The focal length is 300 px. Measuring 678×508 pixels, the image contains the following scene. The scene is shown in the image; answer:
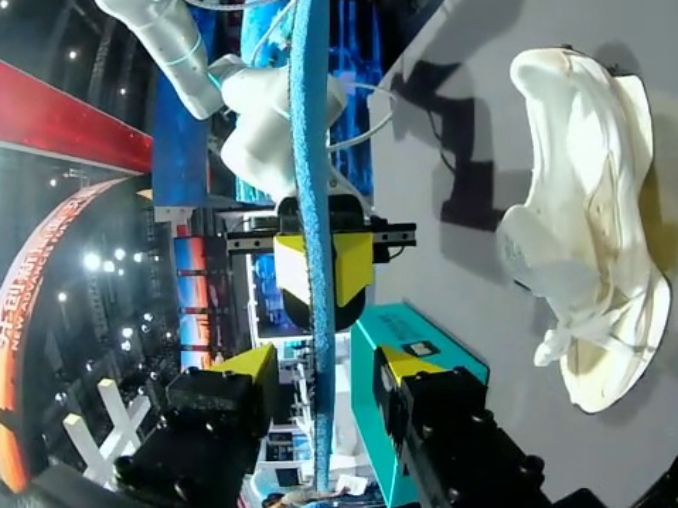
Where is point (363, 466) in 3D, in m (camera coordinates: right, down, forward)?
(0.406, 3.649, 4.189)

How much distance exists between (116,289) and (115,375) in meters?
1.629

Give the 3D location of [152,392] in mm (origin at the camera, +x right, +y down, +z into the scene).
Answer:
(-3862, 2943, 4868)

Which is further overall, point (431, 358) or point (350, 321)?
point (431, 358)

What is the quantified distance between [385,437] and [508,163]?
2.048ft

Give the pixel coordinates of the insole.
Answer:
[312, 111]

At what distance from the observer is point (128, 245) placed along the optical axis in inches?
181.83

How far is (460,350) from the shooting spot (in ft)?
1.479

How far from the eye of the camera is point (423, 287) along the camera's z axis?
61.7 cm

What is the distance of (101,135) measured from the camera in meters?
3.221

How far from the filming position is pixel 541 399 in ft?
0.875

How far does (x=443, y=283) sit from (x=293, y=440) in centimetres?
589.6

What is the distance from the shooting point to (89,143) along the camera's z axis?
3016mm

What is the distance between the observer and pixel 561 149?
17.1 centimetres

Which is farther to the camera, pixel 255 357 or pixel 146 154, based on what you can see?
pixel 146 154

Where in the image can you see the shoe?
[590, 254]

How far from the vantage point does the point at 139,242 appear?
16.160ft

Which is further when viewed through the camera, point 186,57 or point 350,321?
point 186,57

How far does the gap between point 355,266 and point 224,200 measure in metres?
2.668
